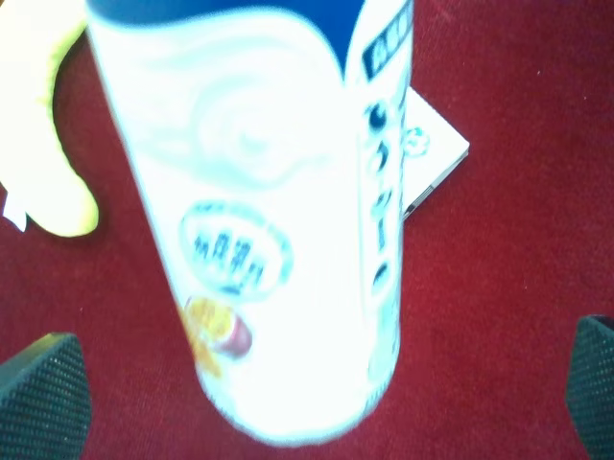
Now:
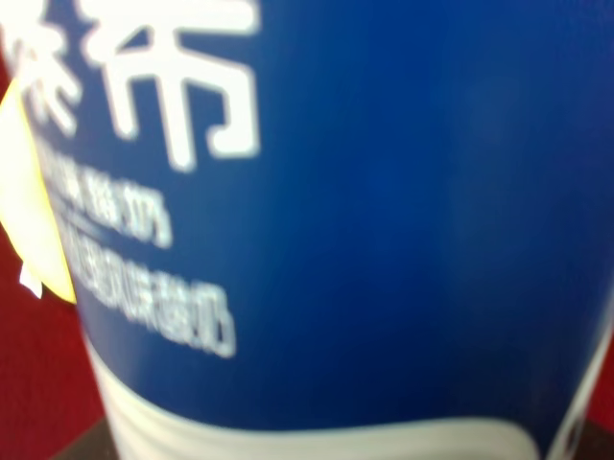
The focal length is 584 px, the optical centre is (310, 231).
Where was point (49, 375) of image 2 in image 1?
[32, 305]
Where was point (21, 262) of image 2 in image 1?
[6, 193]
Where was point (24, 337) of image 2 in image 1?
[7, 268]
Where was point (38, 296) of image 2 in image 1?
[22, 229]
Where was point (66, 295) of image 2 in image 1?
[51, 225]
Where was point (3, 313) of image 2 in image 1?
out of view
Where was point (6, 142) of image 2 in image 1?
out of view
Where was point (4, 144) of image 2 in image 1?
out of view
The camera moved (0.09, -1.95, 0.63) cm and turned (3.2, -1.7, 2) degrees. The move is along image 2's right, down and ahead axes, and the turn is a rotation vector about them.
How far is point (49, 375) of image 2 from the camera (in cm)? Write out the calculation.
In image 1: (32, 305)
Lens distortion: small
Without the rotation = (32, 305) rotated by (-3.2, 1.7, -2) degrees = (54, 347)
Disparity in y = 347 − 375 = -28 px
Pixels from centre = 347 − 231 = 116 px
Depth = (focal length × move down − pixels from centre × move ahead) / disparity = (584 × (-1.95) − 116 × 0.63) / (-28) = (-1138.8 − 73.08) / (-28) = -1211.88 / (-28) = 43.3 cm
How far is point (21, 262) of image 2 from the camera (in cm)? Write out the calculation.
In image 1: (6, 193)
Lens distortion: small
Without the rotation = (6, 193) rotated by (-3.2, 1.7, -2) degrees = (28, 236)
Disparity in y = 236 − 262 = -26 px
Pixels from centre = 236 − 231 = 5 px
Depth = (focal length × move down − pixels from centre × move ahead) / disparity = (584 × (-1.95) − 5 × 0.63) / (-26) = (-1138.8 − 3.15) / (-26) = -1141.95 / (-26) = 43.9 cm
